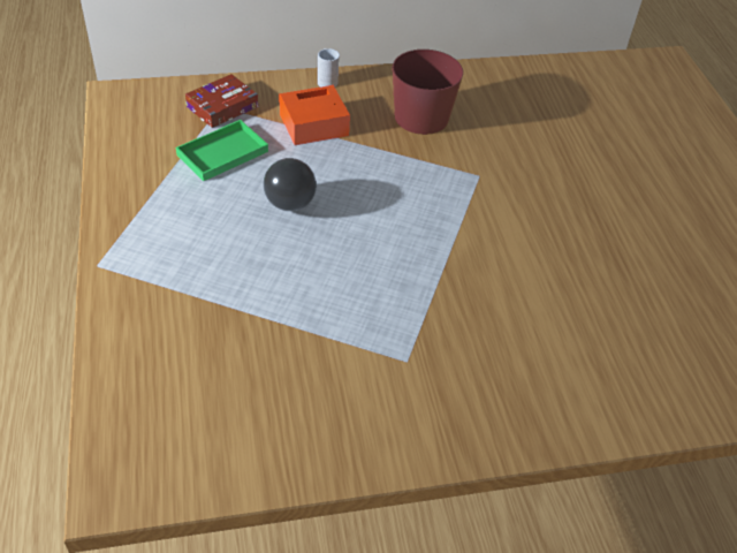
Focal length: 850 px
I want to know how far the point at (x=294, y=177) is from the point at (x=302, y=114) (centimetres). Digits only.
17.2
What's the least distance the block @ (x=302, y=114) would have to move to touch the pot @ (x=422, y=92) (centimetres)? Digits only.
7.6
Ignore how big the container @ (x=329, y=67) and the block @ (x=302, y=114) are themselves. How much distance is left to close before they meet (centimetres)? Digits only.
4.4
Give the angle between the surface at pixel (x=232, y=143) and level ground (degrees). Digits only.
0
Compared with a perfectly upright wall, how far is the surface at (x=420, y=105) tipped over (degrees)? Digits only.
7
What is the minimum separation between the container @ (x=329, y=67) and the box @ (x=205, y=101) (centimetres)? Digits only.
11.2
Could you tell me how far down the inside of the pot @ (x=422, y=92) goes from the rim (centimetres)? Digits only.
8.3
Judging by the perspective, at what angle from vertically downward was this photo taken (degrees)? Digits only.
42
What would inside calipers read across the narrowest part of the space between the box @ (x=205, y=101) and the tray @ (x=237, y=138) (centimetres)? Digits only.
2.2
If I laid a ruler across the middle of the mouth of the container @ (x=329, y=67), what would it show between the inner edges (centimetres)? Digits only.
3.1
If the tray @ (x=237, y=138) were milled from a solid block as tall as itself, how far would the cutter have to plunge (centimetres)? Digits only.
1.2
